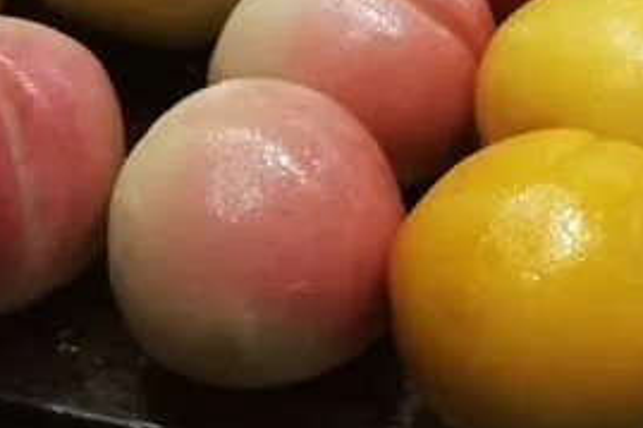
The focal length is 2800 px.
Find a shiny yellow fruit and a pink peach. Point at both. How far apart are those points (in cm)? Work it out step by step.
Shiny yellow fruit: at (555, 295), depth ~ 27.4 cm
Pink peach: at (254, 235), depth ~ 28.3 cm
Difference across the image ~ 3.1 cm
Depth difference = 28.3 - 27.4 = 0.9 cm
Distance = sqrt(difference across the image**2 + depth difference**2) = sqrt(3.1**2 + 0.9**2) = 3.2 cm
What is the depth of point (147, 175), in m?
0.29
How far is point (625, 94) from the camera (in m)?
0.30
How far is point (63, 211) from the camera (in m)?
0.30
